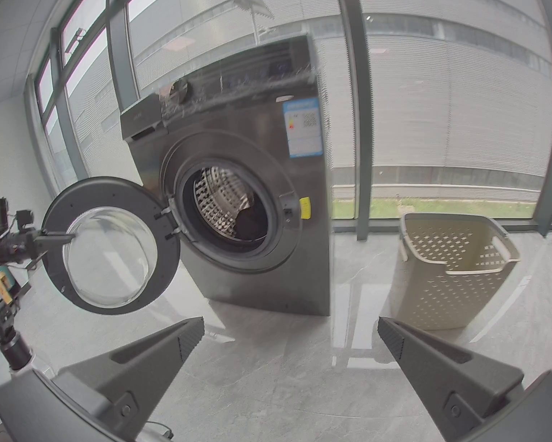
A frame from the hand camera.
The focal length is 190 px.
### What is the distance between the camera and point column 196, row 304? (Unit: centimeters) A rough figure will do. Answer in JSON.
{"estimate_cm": 84}

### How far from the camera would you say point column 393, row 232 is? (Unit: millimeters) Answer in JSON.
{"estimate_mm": 1016}

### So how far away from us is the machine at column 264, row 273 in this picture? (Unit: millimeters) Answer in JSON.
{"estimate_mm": 608}

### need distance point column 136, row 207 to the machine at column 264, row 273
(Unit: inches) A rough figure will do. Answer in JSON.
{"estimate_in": 18}

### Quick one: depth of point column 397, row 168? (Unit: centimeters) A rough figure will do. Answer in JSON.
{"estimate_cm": 85}

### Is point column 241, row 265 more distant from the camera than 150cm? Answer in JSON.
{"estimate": false}

